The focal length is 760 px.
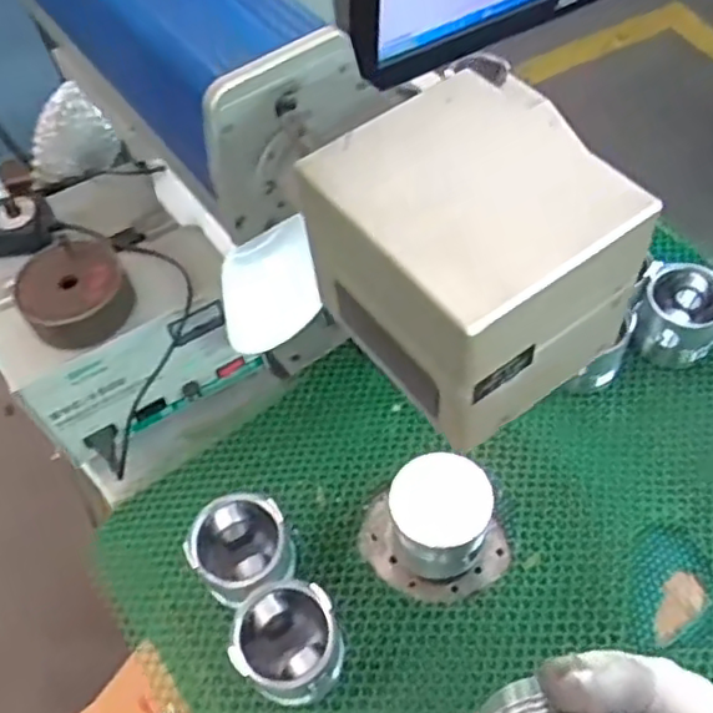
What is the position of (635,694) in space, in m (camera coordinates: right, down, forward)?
(0.107, 0.130, 0.290)

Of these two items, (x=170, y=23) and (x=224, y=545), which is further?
(x=224, y=545)

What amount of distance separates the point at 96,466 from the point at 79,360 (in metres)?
0.124

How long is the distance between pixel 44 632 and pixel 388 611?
4.602 feet

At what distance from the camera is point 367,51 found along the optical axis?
0.594m

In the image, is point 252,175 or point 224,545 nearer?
point 252,175

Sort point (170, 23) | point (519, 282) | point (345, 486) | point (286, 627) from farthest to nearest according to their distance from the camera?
point (345, 486) → point (286, 627) → point (170, 23) → point (519, 282)

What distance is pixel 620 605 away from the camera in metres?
0.605

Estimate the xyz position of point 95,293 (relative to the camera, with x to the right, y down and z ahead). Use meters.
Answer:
(-0.214, -0.052, 0.622)

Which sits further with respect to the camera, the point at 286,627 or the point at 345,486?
the point at 345,486

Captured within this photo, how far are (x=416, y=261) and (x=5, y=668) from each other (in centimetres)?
172.3

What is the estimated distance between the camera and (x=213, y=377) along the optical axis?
0.750 metres

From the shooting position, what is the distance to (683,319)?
2.288 feet

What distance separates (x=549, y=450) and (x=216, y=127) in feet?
1.472

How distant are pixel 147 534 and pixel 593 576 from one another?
38.6cm

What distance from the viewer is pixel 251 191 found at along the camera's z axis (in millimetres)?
413

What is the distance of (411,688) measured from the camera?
58.7 centimetres

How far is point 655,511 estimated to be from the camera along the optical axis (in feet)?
2.139

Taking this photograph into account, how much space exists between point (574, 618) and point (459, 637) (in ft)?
0.304

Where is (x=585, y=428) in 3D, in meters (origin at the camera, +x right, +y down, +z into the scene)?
(0.215, 0.067, 0.713)

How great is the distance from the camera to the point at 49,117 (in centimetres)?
74.2

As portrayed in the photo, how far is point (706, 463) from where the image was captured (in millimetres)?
679

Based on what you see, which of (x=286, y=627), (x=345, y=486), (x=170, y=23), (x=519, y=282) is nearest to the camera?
(x=519, y=282)
